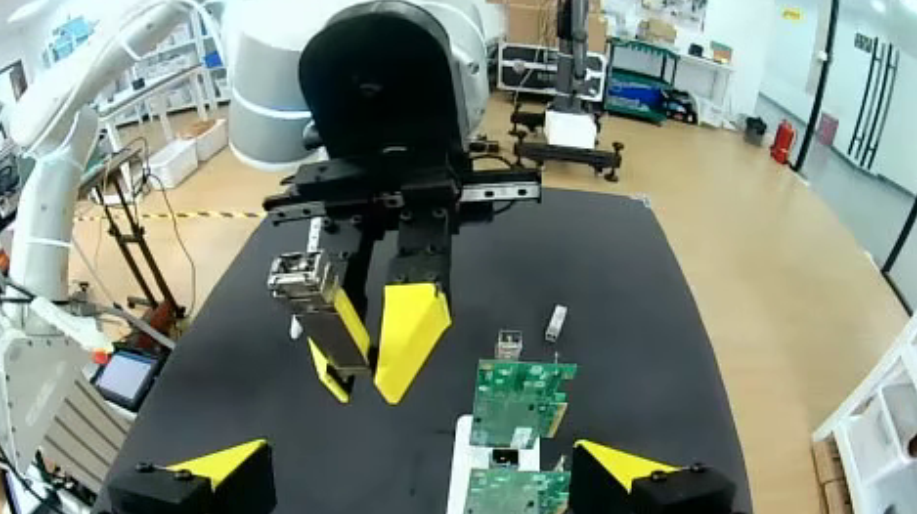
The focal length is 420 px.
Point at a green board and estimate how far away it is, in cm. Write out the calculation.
Location: (523, 399)
Edge pixels: (473, 402), (565, 407)
Size in pixels = sqrt((565 - 473)^2 + (407 - 402)^2) = 92 px
True size ≈ 6.9 cm
Depth = focal length * true size / size in pixels = 420 * 6.9 / 92 = 31.5 cm
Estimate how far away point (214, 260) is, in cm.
186.1
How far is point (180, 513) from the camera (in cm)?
6.0
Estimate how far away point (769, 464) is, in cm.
100.9
